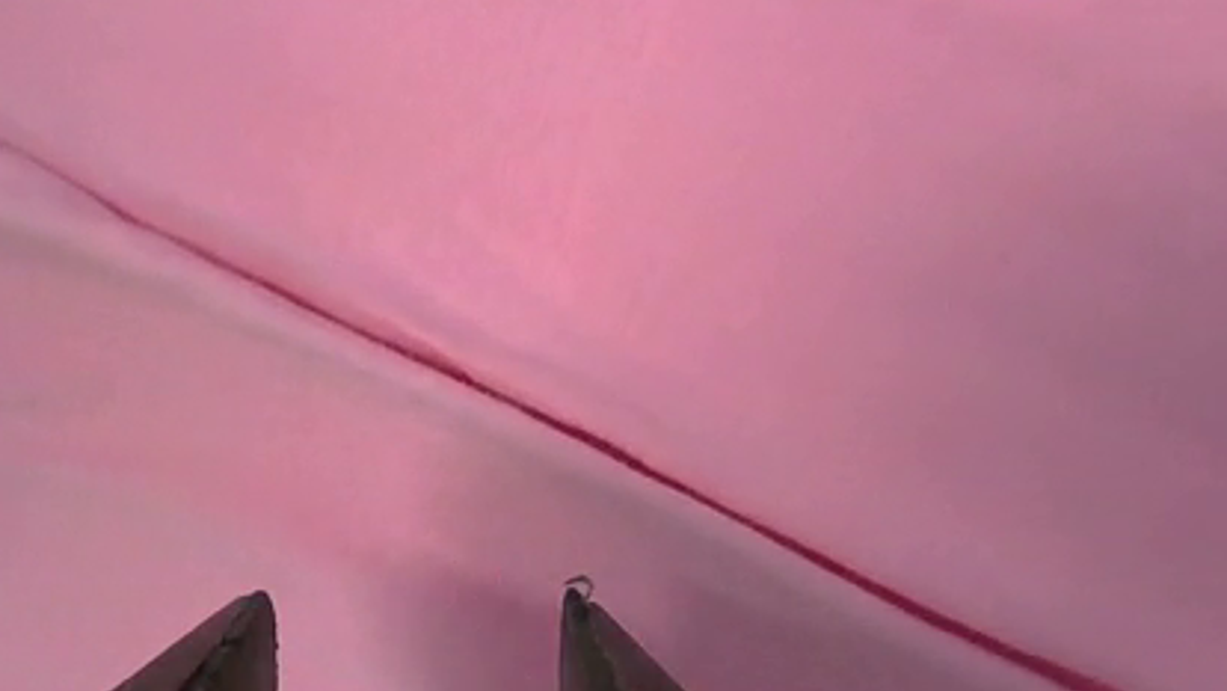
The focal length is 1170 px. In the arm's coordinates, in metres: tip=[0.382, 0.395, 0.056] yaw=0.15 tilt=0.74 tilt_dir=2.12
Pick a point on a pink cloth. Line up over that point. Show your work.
Pink cloth: pixel (90, 206)
Going straight down, the gripper lands at: (495, 561)
Gap right in the picture ≈ -0.068 m
Gap up in the picture ≈ 0.054 m
Picture right, in the arm's axes = (cos(yaw), sin(yaw)) = (cos(0.15), sin(0.15)) = (0.989, 0.149)
Picture up, in the arm's axes = (-sin(yaw), cos(yaw)) = (-0.149, 0.989)
Move = gap right · picture right + gap up · picture up = -0.068 · (0.989, 0.149) + 0.054 · (-0.149, 0.989) = (-0.075, 0.043) m
Target = tip + move = (0.382, 0.395) + (-0.075, 0.043) = (0.307, 0.438) m
Distance to move = √((-0.075)² + 0.043²) = 0.086 m
Lined up to begin with (within 0.02 m)? 0.086 ≥ 0.02, so no
